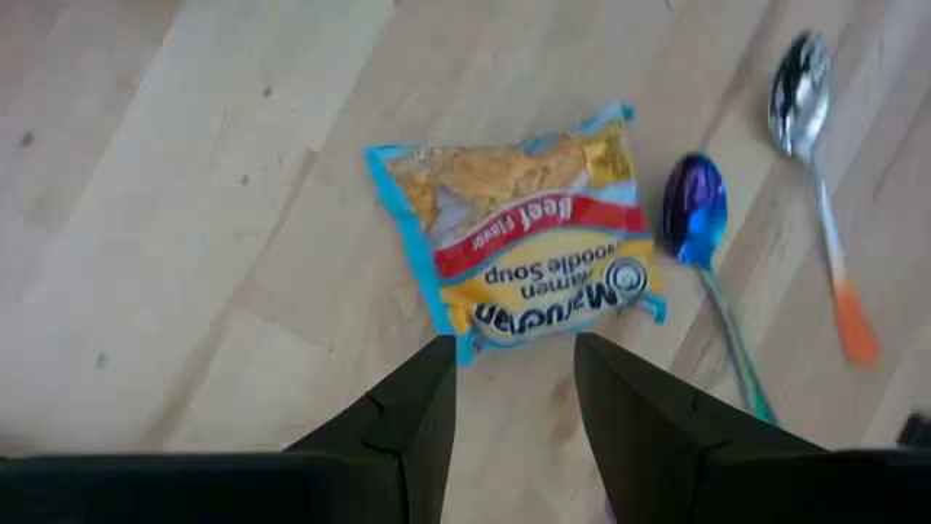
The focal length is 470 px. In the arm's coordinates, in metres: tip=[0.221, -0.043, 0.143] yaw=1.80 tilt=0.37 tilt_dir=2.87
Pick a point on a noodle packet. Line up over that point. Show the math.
Noodle packet: at (518, 216)
Spot straight below the gripper: (444, 297)
Offset right in the picture ≈ 0.030 m
Offset up in the picture ≈ 0.038 m
Picture right, in the arm's axes = (cos(yaw), sin(yaw)) = (cos(1.80), sin(1.80)) = (-0.227, 0.974)
Picture up, in the arm's axes = (-sin(yaw), cos(yaw)) = (-0.974, -0.227)
Move = offset right × picture right + offset up × picture up = 0.030 × (-0.227, 0.974) + 0.038 × (-0.974, -0.227) = (-0.044, 0.021) m
Target = tip + move = (0.221, -0.043) + (-0.044, 0.021) = (0.177, -0.022) m
Distance to move = √((-0.044)² + 0.021²) = 0.049 m
Lined up already (within 0.02 m)? 0.049 ≥ 0.02, so no
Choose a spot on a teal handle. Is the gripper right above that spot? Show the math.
Teal handle: at (751, 387)
Spot straight below the gripper: (444, 297)
Offset right in the picture ≈ 0.189 m
Offset up in the picture ≈ -0.062 m
Picture right, in the arm's axes = (cos(yaw), sin(yaw)) = (cos(1.80), sin(1.80)) = (-0.227, 0.974)
Picture up, in the arm's axes = (-sin(yaw), cos(yaw)) = (-0.974, -0.227)
Move = offset right × picture right + offset up × picture up = 0.189 × (-0.227, 0.974) + (-0.062) × (-0.974, -0.227) = (0.017, 0.198) m
Target = tip + move = (0.221, -0.043) + (0.017, 0.198) = (0.238, 0.155) m
Distance to move = √(0.017² + 0.198²) = 0.199 m
Lined up (within 0.02 m)? 0.199 ≥ 0.02, so no
